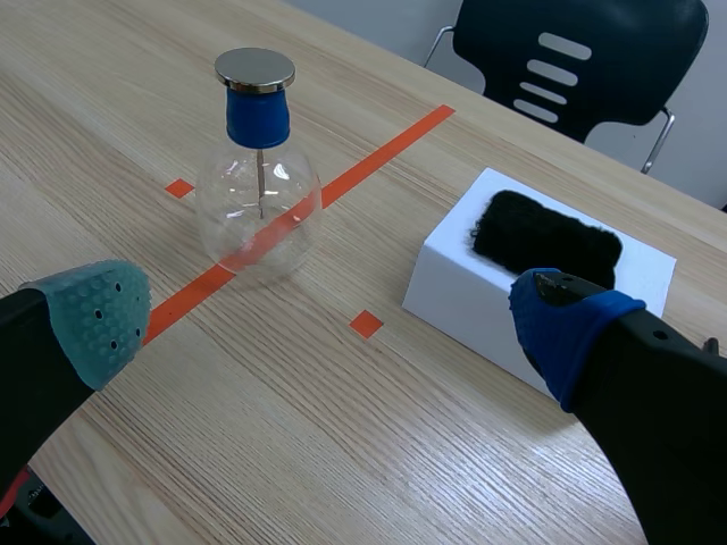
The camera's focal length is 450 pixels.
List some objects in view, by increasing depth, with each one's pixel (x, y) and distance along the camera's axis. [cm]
clear glass jar: [258, 196], 29.4 cm
white box: [464, 294], 30.2 cm
black fuzzy brush: [516, 232], 30.5 cm
black chair: [571, 67], 90.4 cm

